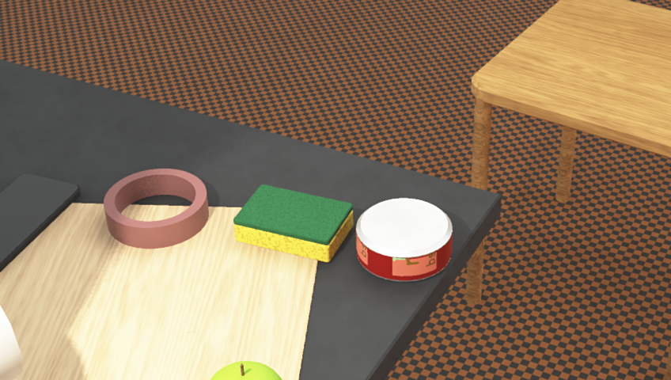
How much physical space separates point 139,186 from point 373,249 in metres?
0.256

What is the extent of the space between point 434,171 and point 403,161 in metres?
0.077

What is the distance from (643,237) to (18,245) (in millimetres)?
1482

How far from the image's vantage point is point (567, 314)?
6.665ft

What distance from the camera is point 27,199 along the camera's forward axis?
3.567 ft

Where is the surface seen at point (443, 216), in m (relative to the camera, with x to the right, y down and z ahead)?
(0.096, 0.024, 1.001)

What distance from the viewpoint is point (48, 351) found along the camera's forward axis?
3.026ft

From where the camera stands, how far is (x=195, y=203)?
1.045 meters

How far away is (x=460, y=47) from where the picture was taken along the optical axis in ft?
9.454

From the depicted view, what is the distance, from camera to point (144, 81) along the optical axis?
9.142 ft

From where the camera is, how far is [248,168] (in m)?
1.137

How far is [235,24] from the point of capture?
9.922 ft

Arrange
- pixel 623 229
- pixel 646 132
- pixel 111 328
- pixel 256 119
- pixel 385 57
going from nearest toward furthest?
pixel 111 328 → pixel 646 132 → pixel 623 229 → pixel 256 119 → pixel 385 57

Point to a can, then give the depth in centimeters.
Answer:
[403,240], 97.5 centimeters

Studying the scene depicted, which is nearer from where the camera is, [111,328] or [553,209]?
[111,328]

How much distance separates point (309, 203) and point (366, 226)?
2.77 inches

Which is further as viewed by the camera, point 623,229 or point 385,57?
point 385,57

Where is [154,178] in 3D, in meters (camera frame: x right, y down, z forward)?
(-0.175, -0.011, 1.089)
